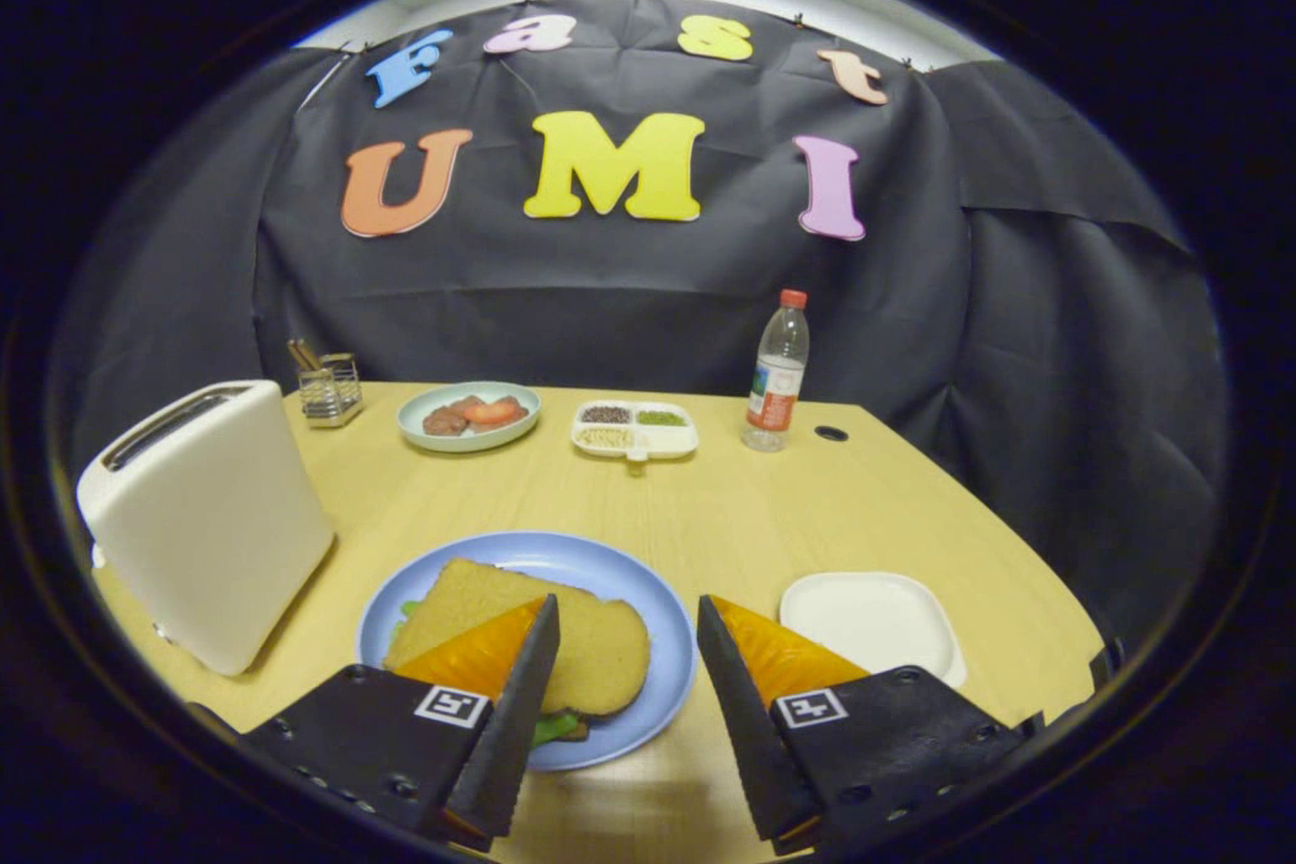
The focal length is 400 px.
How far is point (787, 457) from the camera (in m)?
0.52
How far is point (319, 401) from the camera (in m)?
0.43
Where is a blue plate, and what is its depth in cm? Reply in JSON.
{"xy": [660, 616], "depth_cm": 22.3}
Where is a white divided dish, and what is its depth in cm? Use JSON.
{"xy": [636, 429], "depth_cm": 52.8}
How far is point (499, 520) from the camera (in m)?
0.34
